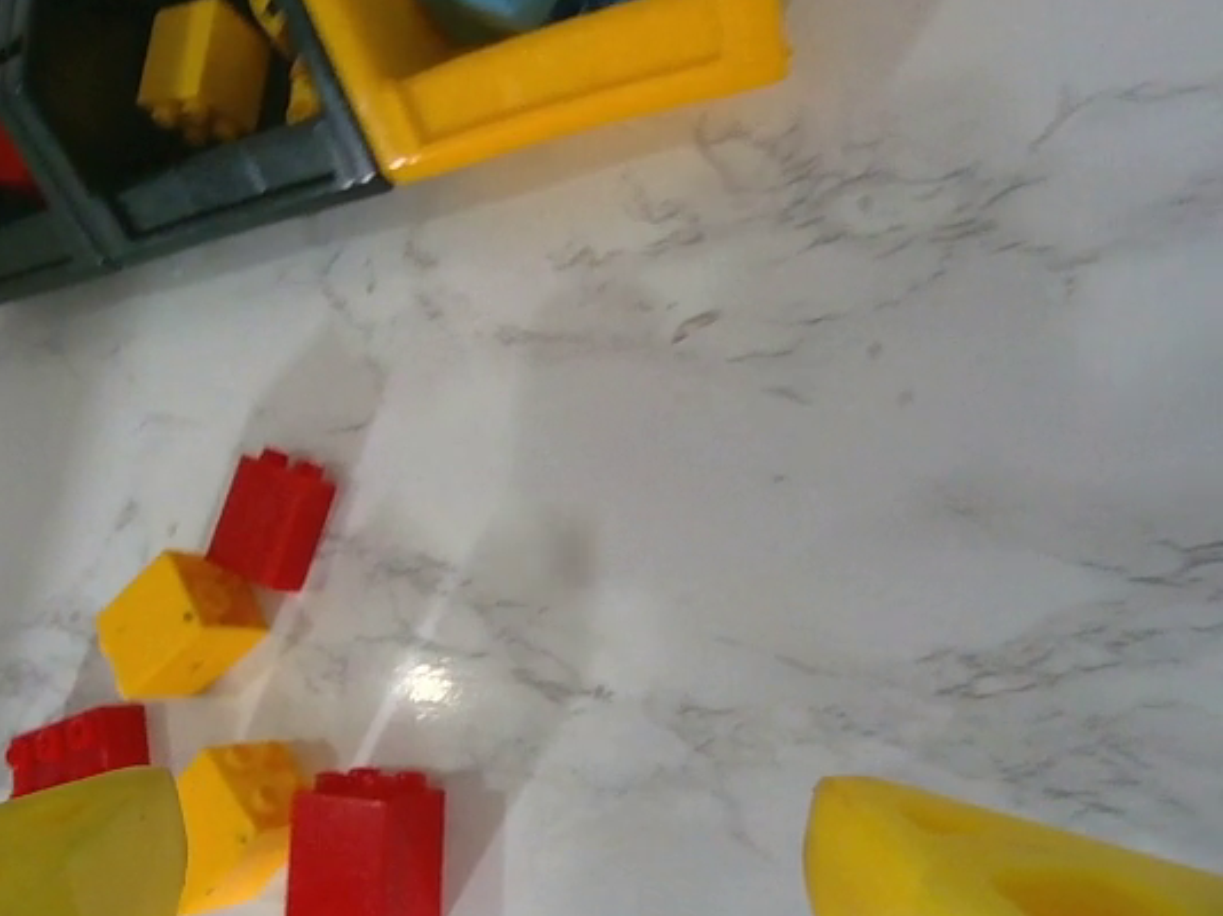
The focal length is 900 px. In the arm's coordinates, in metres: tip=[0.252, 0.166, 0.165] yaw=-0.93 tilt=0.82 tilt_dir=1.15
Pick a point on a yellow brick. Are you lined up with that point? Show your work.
Yellow brick: pixel (239, 786)
Where the gripper would land if lowered straight down: (778, 758)
Error right in the image ≈ -0.148 m
Error up in the image ≈ -0.011 m
Image right, in the arm's axes = (cos(yaw), sin(yaw)) = (cos(-0.93), sin(-0.93)) = (0.598, -0.802)
Image up, in the arm's axes = (-sin(yaw), cos(yaw)) = (0.802, 0.598)
Move = error right × image right + error up × image up = -0.148 × (0.598, -0.802) + (-0.011) × (0.802, 0.598) = (-0.097, 0.112) m
Target = tip + move = (0.252, 0.166) + (-0.097, 0.112) = (0.155, 0.278) m
Distance to move = √((-0.097)² + 0.112²) = 0.148 m
Lined up (within 0.02 m)? 0.148 ≥ 0.02, so no
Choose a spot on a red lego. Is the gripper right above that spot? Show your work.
Red lego: pixel (365, 855)
Where the gripper would land if lowered straight down: (778, 758)
Error right in the image ≈ -0.101 m
Error up in the image ≈ -0.025 m
Image right, in the arm's axes = (cos(yaw), sin(yaw)) = (cos(-0.93), sin(-0.93)) = (0.598, -0.802)
Image up, in the arm's axes = (-sin(yaw), cos(yaw)) = (0.802, 0.598)
Move = error right × image right + error up × image up = -0.101 × (0.598, -0.802) + (-0.025) × (0.802, 0.598) = (-0.080, 0.066) m
Target = tip + move = (0.252, 0.166) + (-0.080, 0.066) = (0.172, 0.232) m
Distance to move = √((-0.080)² + 0.066²) = 0.104 m
Lined up (within 0.02 m)? 0.104 ≥ 0.02, so no
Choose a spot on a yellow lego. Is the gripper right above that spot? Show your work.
Yellow lego: pixel (182, 624)
Where the gripper would land if lowered straight down: (778, 758)
Error right in the image ≈ -0.171 m
Error up in the image ≈ 0.037 m
Image right, in the arm's axes = (cos(yaw), sin(yaw)) = (cos(-0.93), sin(-0.93)) = (0.598, -0.802)
Image up, in the arm's axes = (-sin(yaw), cos(yaw)) = (0.802, 0.598)
Move = error right × image right + error up × image up = -0.171 × (0.598, -0.802) + 0.037 × (0.802, 0.598) = (-0.073, 0.159) m
Target = tip + move = (0.252, 0.166) + (-0.073, 0.159) = (0.179, 0.325) m
Distance to move = √((-0.073)² + 0.159²) = 0.175 m
Lined up (within 0.02 m)? 0.175 ≥ 0.02, so no
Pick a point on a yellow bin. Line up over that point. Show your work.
Yellow bin: pixel (440, 108)
Where the gripper would land if lowered straight down: (778, 758)
Error right in the image ≈ -0.073 m
Error up in the image ≈ 0.180 m
Image right, in the arm's axes = (cos(yaw), sin(yaw)) = (cos(-0.93), sin(-0.93)) = (0.598, -0.802)
Image up, in the arm's axes = (-sin(yaw), cos(yaw)) = (0.802, 0.598)
Move = error right × image right + error up × image up = -0.073 × (0.598, -0.802) + 0.180 × (0.802, 0.598) = (0.101, 0.166) m
Target = tip + move = (0.252, 0.166) + (0.101, 0.166) = (0.353, 0.332) m
Distance to move = √(0.101² + 0.166²) = 0.194 m
Lined up to begin with (within 0.02 m)? 0.194 ≥ 0.02, so no
